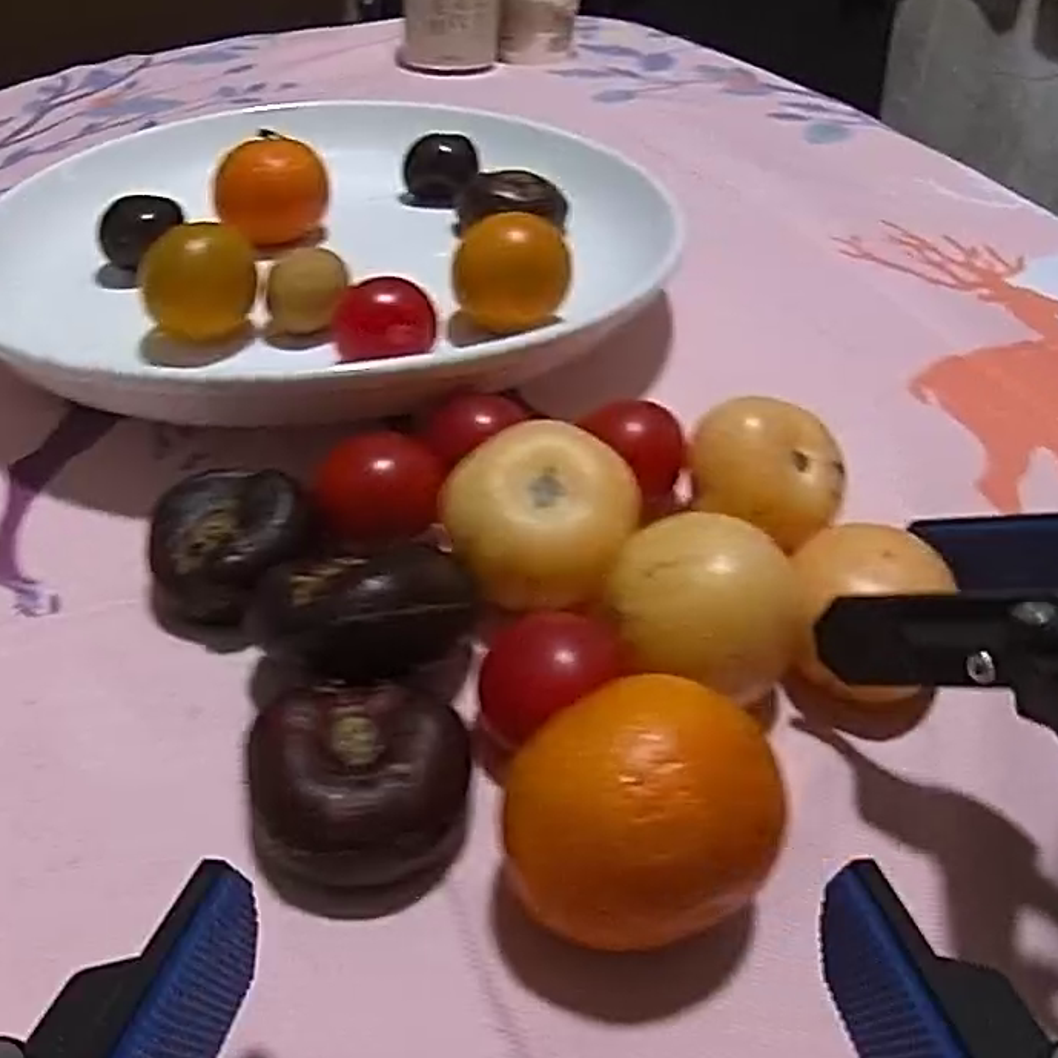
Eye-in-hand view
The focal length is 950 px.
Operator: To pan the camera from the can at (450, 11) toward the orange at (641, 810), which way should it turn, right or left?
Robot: right
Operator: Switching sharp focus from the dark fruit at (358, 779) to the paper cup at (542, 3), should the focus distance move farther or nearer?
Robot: farther
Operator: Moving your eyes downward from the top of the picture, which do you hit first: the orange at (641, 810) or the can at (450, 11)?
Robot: the can
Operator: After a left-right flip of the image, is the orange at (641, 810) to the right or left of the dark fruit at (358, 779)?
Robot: left
